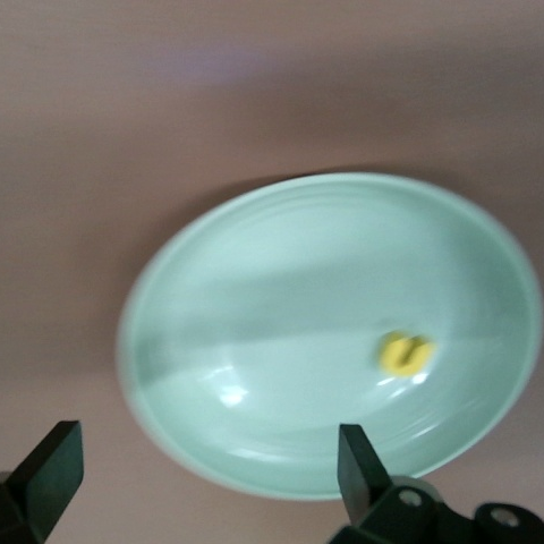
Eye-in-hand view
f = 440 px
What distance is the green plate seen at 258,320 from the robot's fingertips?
73 mm
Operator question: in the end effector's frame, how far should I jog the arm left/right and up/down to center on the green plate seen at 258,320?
20 mm right, 29 mm up
